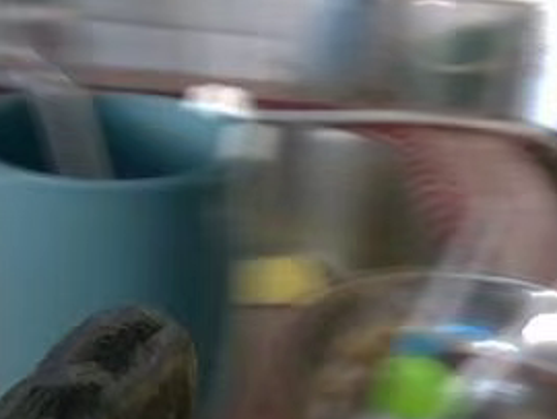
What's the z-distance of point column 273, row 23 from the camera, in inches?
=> 27.7 inches.
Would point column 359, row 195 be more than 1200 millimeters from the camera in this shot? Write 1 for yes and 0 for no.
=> 0
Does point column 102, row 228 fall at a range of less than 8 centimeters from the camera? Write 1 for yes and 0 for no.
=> 0
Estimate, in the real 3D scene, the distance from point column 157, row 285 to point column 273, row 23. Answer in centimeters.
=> 52.8 centimeters.
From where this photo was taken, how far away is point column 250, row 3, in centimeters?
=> 69.9 centimeters.
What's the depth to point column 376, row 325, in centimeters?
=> 29.9 centimeters.
